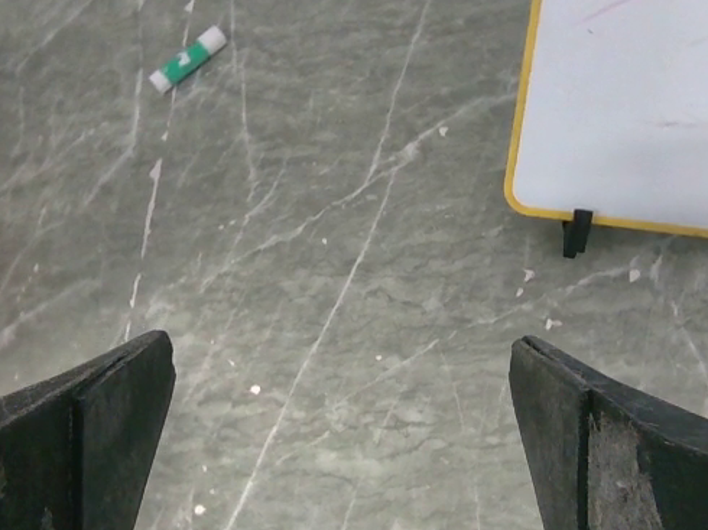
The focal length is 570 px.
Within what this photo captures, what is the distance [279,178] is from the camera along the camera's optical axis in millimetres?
501

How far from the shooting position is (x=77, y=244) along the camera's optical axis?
1.672 feet

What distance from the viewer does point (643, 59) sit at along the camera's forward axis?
0.383m

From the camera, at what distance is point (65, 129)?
0.559m

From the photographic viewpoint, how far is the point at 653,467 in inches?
2.99

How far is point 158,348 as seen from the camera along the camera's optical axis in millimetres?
138

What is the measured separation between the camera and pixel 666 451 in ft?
0.240

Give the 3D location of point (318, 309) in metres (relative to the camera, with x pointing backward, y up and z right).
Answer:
(-0.452, -0.036, -0.028)

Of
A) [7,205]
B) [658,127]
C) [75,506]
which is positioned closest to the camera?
[75,506]

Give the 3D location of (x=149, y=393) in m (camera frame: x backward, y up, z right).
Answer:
(-0.133, -0.030, -0.048)

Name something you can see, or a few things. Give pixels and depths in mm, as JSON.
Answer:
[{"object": "whiteboard", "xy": [671, 78], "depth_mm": 382}]

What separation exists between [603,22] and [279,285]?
30.4 centimetres

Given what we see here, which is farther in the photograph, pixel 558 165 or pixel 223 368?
pixel 223 368

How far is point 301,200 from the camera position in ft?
1.606

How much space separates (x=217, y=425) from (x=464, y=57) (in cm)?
38.1

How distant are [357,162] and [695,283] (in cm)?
28.2

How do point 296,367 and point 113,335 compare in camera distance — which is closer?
point 296,367

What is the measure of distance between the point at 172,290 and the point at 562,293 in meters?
0.314
